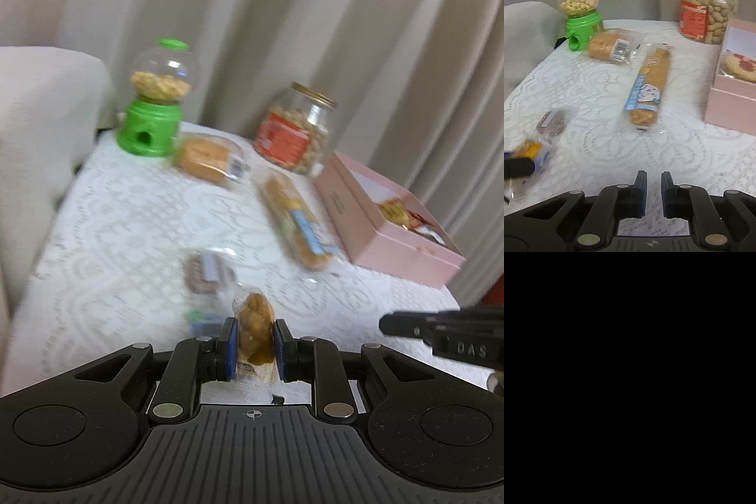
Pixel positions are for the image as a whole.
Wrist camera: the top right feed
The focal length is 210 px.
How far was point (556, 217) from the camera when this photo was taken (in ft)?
0.23

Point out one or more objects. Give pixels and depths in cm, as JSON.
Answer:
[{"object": "counter", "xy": [708, 149], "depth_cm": 21.9}]

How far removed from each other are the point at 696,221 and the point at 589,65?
1.095ft

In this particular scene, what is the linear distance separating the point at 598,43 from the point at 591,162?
0.21 meters

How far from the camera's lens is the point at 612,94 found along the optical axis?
30.0 centimetres

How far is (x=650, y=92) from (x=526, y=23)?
0.912 ft

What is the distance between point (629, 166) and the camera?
217mm

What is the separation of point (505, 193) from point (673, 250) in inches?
8.61

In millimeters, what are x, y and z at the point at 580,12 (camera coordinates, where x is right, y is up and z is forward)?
(-94, 206, 355)

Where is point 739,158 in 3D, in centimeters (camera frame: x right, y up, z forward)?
(11.4, -3.5, 20.5)

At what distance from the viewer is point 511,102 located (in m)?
0.32

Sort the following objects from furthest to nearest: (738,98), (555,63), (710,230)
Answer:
(555,63) > (738,98) > (710,230)

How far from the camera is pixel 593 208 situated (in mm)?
77

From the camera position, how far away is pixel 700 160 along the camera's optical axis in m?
0.21

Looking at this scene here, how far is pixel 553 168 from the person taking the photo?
0.737 ft

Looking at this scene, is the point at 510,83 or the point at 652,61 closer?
the point at 652,61

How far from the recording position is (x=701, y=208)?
7.3 cm
